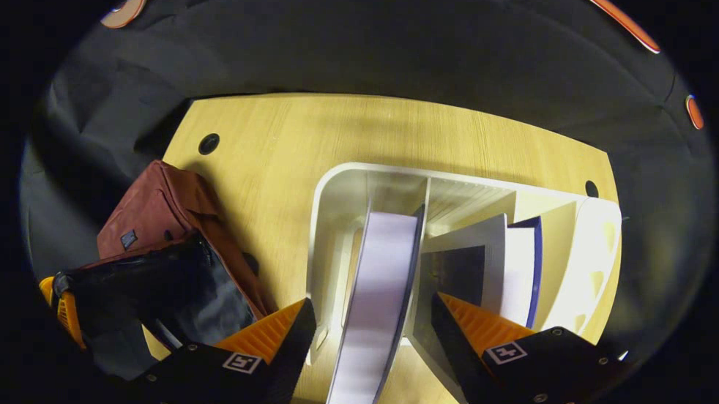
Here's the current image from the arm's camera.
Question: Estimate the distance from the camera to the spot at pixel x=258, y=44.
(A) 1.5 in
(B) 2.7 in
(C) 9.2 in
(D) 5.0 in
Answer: C

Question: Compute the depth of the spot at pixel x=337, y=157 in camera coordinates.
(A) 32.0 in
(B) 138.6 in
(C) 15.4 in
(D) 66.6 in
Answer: C

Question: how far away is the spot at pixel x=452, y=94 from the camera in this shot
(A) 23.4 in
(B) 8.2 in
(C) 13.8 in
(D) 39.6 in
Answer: C

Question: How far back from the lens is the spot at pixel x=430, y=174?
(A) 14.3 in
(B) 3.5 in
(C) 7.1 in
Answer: C

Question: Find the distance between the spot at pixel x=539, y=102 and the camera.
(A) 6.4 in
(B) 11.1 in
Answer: B

